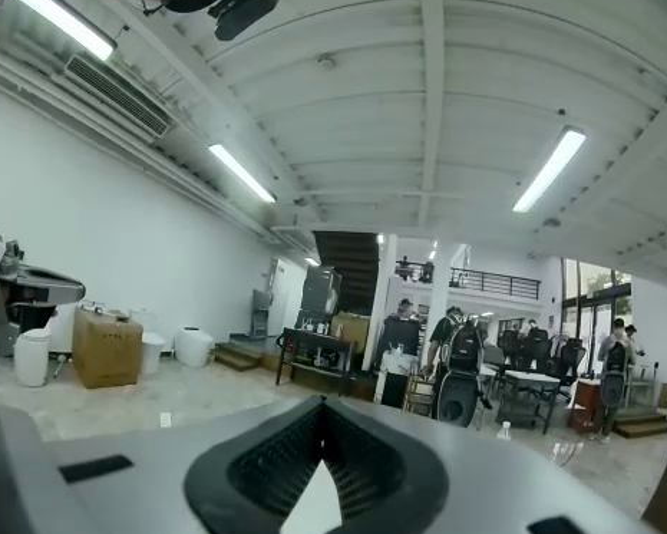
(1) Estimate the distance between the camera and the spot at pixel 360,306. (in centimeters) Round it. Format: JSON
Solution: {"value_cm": 404}
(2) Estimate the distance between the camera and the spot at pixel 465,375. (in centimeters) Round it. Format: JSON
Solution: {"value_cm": 142}
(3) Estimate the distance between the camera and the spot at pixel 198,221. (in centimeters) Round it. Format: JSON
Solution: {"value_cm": 318}
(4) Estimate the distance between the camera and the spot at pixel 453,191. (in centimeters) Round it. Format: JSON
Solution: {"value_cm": 242}
